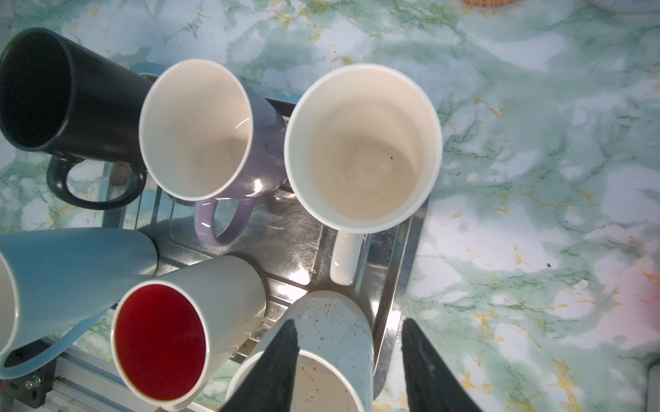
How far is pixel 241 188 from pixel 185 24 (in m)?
0.220

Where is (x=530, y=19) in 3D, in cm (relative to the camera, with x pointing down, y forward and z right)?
(-14.5, 19.5, 15.4)

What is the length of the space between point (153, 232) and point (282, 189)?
164mm

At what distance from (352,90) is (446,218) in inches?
5.43

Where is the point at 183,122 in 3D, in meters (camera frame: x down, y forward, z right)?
(-0.057, 0.179, -0.129)

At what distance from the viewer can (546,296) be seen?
0.645ft

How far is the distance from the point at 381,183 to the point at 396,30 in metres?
0.135

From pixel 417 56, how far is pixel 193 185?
21.5 centimetres

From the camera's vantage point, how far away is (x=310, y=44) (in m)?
0.228

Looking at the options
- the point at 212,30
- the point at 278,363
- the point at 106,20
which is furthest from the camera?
the point at 106,20

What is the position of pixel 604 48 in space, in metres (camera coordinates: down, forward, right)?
(-0.117, 0.187, 0.208)

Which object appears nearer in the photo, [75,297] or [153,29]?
[75,297]

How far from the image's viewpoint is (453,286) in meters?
0.209

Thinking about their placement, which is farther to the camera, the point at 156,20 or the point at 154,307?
the point at 156,20

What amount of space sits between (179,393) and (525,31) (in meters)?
0.383

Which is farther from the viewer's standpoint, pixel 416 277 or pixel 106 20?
pixel 106 20

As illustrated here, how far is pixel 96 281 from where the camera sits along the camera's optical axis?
0.664 feet

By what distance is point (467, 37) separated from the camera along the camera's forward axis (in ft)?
0.668

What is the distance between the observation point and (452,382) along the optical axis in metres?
0.063

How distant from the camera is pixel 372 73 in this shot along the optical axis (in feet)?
0.393

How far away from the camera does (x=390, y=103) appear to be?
0.133 meters

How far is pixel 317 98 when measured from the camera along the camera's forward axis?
0.412ft

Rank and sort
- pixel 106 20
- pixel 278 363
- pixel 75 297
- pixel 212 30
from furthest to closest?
pixel 106 20, pixel 212 30, pixel 75 297, pixel 278 363
